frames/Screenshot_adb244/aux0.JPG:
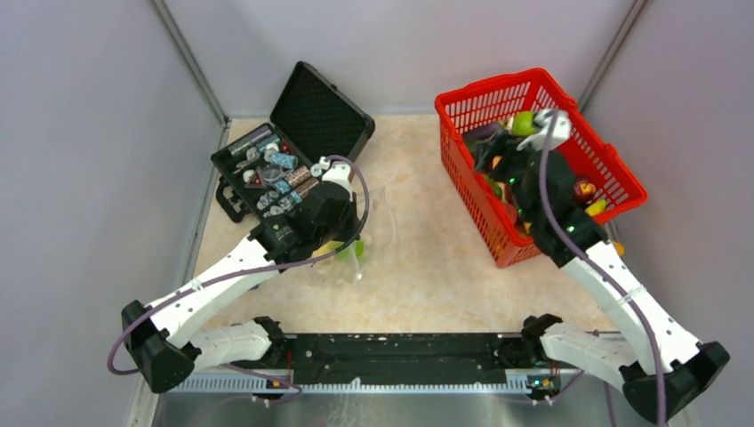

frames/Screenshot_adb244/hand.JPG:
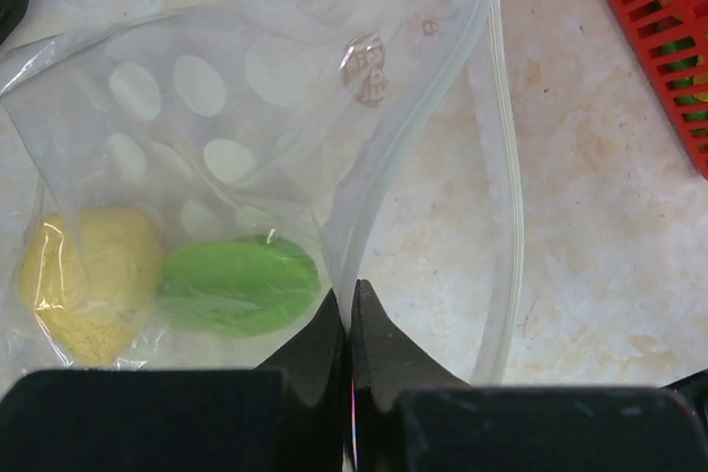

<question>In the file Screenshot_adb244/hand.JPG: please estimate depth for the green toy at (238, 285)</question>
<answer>I'd estimate 285mm.</answer>
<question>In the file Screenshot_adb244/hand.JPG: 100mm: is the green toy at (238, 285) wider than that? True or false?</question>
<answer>False</answer>
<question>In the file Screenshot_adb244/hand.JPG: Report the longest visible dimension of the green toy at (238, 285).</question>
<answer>It measures roughly 96mm.</answer>
